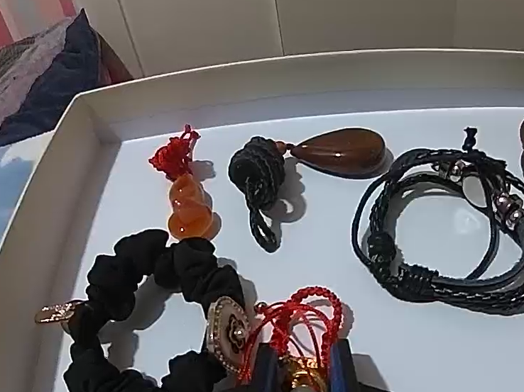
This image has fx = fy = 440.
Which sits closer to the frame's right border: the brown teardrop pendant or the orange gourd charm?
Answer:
The brown teardrop pendant
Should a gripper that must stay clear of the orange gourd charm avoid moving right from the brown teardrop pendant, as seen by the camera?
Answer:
No
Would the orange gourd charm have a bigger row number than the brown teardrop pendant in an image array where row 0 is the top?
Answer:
Yes
